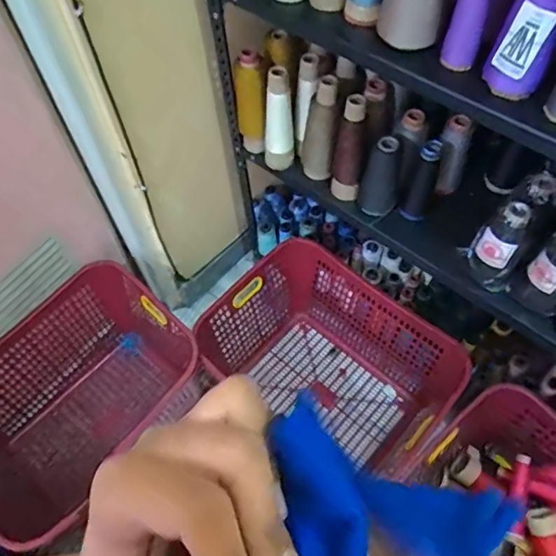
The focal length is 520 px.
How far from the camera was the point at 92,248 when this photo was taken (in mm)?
1357

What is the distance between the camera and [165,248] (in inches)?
53.27

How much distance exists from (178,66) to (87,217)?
0.46m

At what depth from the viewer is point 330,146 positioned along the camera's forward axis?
40.74 inches

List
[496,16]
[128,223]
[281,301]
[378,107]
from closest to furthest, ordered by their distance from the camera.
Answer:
[496,16], [378,107], [128,223], [281,301]

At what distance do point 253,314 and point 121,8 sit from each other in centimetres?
74.5

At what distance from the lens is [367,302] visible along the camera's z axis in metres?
1.30

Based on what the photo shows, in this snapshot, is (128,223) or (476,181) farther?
(128,223)

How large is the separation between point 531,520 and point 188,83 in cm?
114.7

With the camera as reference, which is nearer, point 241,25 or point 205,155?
point 241,25

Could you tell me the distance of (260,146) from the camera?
45.41 inches

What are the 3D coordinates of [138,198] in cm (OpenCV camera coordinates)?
(-31.2, -17.8, 116.7)

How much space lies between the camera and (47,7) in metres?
0.81

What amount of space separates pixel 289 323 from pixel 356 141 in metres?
0.64

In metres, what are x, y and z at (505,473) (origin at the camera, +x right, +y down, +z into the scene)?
(0.490, 0.421, 1.123)

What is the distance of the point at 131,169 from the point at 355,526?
1013 millimetres

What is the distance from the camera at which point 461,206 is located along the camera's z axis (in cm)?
109.1

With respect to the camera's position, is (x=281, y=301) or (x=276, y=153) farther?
(x=281, y=301)

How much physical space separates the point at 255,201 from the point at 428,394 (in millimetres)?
685

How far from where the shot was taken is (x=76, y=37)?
832 mm

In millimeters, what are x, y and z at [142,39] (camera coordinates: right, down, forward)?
(-253, -445, 974)

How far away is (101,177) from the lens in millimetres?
1127

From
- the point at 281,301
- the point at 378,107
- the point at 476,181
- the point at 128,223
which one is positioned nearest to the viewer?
the point at 378,107
